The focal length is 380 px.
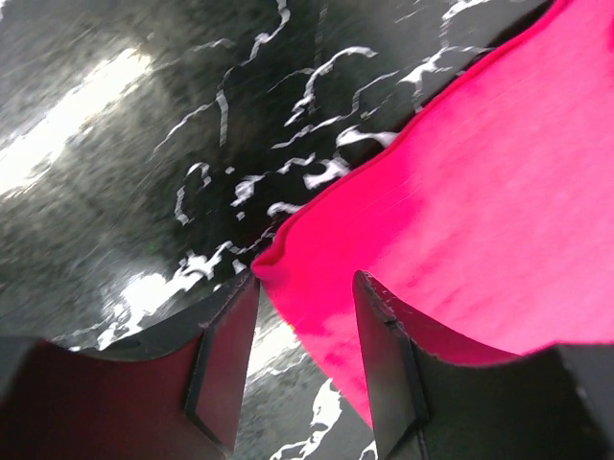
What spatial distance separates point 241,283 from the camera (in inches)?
5.00

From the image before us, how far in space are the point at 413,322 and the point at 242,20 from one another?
106 mm

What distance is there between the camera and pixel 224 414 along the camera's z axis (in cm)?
10.0

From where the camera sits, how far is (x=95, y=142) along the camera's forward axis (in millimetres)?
121

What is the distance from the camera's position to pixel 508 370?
0.138 ft

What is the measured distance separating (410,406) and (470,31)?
0.14 metres

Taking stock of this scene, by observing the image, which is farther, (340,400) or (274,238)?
(340,400)

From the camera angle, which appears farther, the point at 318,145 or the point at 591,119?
the point at 591,119

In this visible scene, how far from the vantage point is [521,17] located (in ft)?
0.47

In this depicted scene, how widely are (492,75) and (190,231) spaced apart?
13.3cm

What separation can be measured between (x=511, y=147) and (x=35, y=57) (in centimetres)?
17.7

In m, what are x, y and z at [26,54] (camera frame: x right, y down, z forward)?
(-0.083, -0.053, 0.109)

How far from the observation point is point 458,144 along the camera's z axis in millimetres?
153

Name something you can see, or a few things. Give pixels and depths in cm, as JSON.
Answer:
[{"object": "crimson t-shirt", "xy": [480, 212], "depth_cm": 16.8}]

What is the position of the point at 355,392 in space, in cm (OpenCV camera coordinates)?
(2.3, 7.8, 18.3)

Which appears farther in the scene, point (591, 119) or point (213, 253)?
point (591, 119)

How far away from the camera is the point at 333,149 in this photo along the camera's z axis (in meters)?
0.14

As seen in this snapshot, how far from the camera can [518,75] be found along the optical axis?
0.15 metres
